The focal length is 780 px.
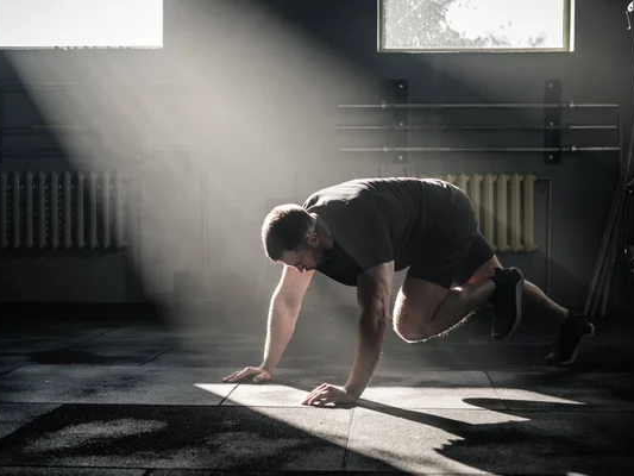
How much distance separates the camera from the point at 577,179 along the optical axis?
5681 mm

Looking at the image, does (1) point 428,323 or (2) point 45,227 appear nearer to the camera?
(1) point 428,323

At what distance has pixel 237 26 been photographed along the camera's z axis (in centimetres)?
584

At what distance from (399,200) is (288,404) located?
797mm

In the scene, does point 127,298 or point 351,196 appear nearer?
point 351,196

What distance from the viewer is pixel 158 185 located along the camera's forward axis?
596cm

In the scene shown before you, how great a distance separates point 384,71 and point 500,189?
47.4 inches

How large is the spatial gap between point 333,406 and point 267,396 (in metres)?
0.29

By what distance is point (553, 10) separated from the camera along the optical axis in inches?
227

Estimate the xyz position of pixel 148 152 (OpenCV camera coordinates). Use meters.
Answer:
(-1.28, -0.64, 5.94)

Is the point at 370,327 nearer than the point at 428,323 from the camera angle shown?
Yes

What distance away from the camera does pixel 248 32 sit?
5827 mm

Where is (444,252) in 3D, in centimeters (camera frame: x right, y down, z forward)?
(47, 5, 289)

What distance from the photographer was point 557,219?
5698 millimetres

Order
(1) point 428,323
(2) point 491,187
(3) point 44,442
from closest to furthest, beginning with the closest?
(3) point 44,442 → (1) point 428,323 → (2) point 491,187

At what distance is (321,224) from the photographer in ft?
8.20

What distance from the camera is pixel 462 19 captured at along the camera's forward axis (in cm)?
582

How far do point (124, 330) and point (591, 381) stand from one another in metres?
2.79

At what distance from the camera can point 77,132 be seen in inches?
235

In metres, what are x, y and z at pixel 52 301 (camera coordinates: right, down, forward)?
(-2.04, 0.49, 6.06)

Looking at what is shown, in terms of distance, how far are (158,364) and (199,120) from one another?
2.82 meters

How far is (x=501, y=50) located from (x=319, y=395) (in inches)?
156

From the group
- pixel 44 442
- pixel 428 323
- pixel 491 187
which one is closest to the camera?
pixel 44 442
